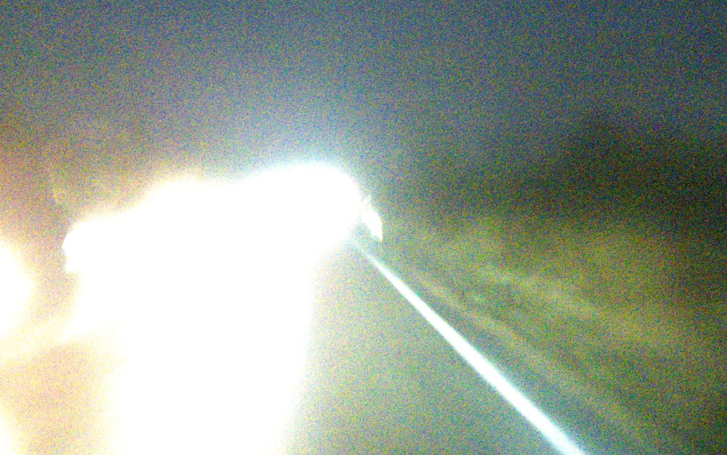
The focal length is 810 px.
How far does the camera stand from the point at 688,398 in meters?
7.10

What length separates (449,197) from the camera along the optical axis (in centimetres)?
3782

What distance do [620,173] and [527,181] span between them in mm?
7018

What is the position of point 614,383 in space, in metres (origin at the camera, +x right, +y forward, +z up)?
(2.35, 7.75, -1.39)

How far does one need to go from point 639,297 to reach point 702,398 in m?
6.15

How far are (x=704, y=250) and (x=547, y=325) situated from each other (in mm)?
2571

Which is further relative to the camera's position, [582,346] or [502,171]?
[502,171]

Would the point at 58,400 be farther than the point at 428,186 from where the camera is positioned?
No

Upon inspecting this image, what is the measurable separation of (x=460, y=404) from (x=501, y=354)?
7.07 ft

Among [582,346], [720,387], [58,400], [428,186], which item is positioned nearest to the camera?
[58,400]

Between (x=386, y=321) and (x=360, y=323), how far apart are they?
0.46 meters

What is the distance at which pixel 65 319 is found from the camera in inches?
388

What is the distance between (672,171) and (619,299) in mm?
2346

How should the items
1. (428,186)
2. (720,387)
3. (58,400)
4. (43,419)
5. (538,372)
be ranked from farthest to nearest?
(428,186)
(720,387)
(538,372)
(58,400)
(43,419)

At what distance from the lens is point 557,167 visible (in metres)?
18.1

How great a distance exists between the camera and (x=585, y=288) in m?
15.4

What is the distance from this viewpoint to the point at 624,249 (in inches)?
571

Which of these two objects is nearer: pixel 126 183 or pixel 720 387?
pixel 720 387

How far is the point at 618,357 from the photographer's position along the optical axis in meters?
8.86

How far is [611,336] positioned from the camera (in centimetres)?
1031

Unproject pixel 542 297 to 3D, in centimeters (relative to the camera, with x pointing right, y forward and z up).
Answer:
(340, 1560, -126)

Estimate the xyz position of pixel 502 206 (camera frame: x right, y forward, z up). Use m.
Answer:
(4.17, 24.55, 0.61)

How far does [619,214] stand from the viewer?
1418cm
